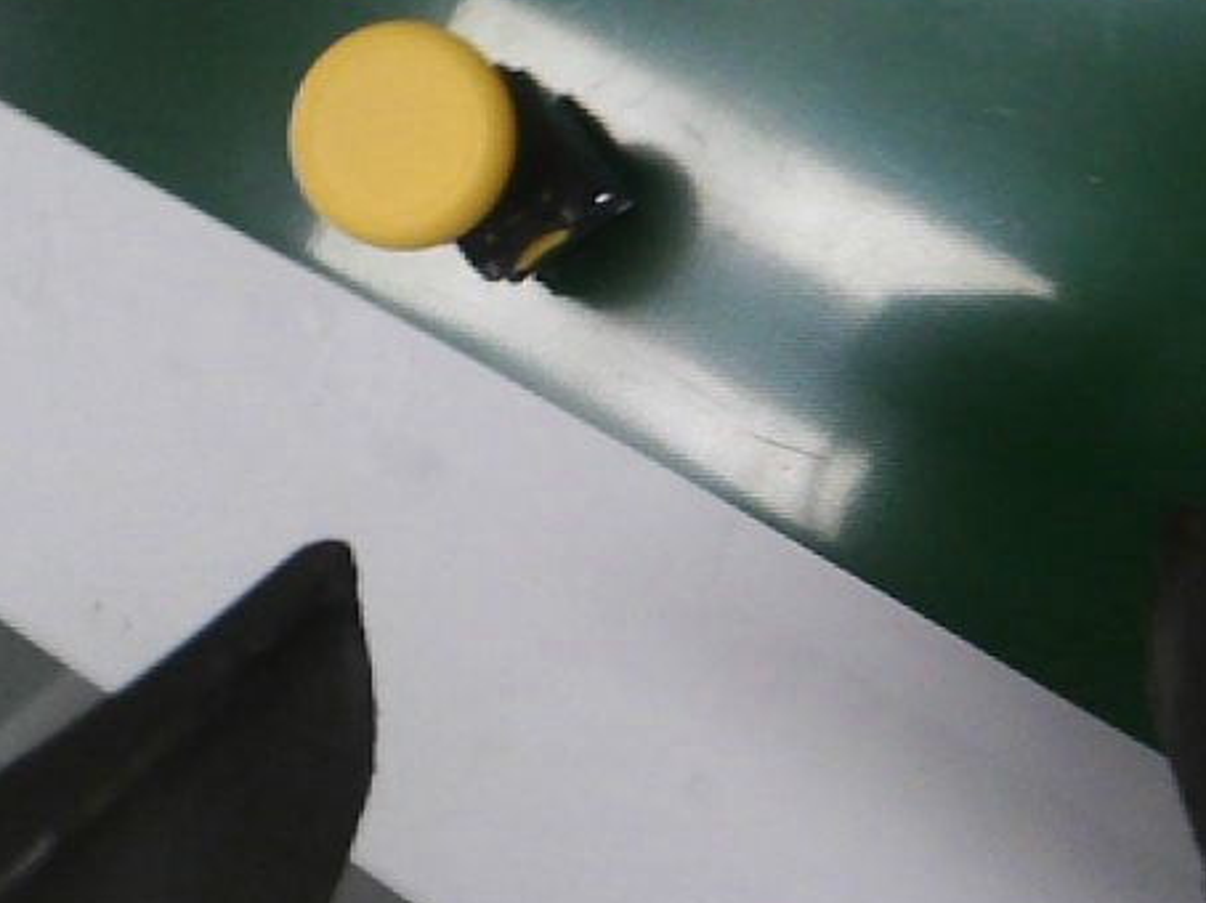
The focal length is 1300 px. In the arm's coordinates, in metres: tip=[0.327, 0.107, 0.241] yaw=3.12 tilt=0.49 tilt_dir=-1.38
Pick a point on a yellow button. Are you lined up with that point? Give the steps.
Yellow button: at (402, 128)
Where the gripper would land: (859, 510)
Gap right in the picture ≈ -0.062 m
Gap up in the picture ≈ 0.064 m
Picture right, in the arm's axes = (cos(yaw), sin(yaw)) = (cos(3.12), sin(3.12)) = (-1.000, 0.022)
Picture up, in the arm's axes = (-sin(yaw), cos(yaw)) = (-0.022, -1.000)
Move = gap right × picture right + gap up × picture up = -0.062 × (-1.000, 0.022) + 0.064 × (-0.022, -1.000) = (0.061, -0.065) m
Goal = tip + move = (0.327, 0.107) + (0.061, -0.065) = (0.388, 0.042) m
Length of the move = √(0.061² + (-0.065)²) = 0.089 m
Lined up (within 0.02 m)? 0.089 ≥ 0.02, so no
